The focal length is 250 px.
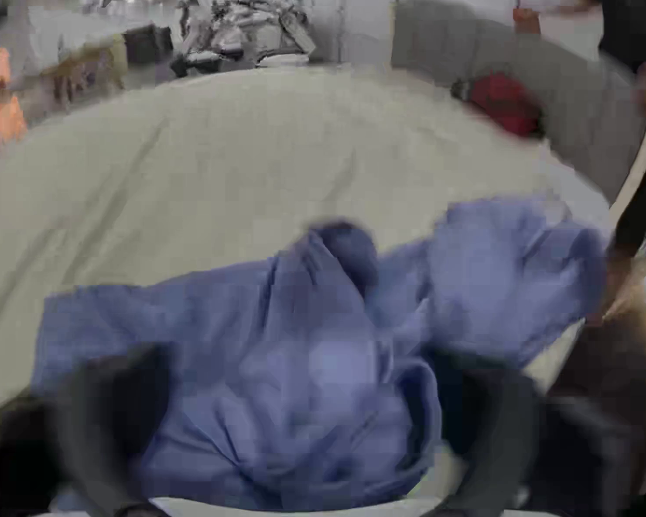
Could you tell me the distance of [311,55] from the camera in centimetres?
184.3

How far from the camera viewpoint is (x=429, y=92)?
1.957 ft

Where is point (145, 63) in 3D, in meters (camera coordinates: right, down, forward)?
(-4.983, -5.484, 4.257)

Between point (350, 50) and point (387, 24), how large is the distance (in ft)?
2.353

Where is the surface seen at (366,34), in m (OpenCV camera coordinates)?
(0.593, -2.544, 2.057)

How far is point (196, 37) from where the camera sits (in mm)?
2099

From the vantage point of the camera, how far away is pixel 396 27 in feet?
2.595

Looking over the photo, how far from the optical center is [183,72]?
232.1cm

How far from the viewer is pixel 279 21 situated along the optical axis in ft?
5.223

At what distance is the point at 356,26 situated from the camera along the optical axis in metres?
2.085

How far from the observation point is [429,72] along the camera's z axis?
0.782 metres

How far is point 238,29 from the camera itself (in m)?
2.906

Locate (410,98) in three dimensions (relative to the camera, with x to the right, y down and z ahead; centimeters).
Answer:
(22.7, -38.5, 50.5)
